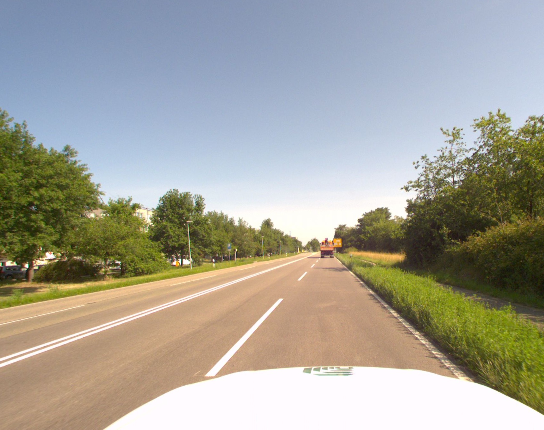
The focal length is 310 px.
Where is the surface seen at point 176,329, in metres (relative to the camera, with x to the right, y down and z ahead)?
(-1.82, 2.23, 6.32)

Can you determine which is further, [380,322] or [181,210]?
[181,210]

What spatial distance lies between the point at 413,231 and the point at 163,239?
104 feet

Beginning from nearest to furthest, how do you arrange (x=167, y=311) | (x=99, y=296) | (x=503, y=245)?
(x=167, y=311) < (x=503, y=245) < (x=99, y=296)

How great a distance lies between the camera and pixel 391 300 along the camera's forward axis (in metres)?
8.09

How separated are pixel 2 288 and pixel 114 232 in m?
9.13

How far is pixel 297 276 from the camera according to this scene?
18.2 meters

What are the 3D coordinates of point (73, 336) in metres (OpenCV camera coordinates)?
(-3.62, 2.27, 6.34)

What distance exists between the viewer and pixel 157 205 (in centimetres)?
4555

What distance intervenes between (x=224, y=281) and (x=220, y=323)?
10.2m

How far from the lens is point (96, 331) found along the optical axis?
21.4 ft

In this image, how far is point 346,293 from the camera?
34.0 feet

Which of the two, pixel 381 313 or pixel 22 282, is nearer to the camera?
pixel 381 313

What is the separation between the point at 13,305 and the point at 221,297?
7628mm

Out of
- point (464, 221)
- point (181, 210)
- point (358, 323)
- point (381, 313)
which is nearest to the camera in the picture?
point (358, 323)

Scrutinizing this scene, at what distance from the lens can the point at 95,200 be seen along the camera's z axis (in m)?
24.0

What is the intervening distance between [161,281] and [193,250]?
23008mm

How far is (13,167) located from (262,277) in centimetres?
1447

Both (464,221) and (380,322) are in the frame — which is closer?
(380,322)

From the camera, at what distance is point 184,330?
6257 mm

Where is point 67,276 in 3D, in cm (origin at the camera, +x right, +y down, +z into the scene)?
(-1849, 581, 3208)

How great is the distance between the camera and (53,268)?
3193cm

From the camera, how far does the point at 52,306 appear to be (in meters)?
11.5
